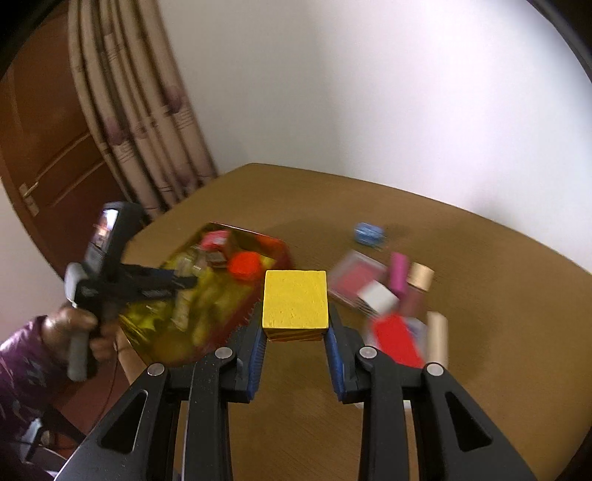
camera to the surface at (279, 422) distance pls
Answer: 210 millimeters
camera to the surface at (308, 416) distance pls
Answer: 211 millimeters
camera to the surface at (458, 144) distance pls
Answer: 356 millimeters
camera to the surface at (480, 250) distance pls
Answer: 339 millimeters
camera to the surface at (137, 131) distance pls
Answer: 695 millimeters
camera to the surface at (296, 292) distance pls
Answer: 109 millimeters
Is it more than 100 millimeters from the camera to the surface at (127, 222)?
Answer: yep
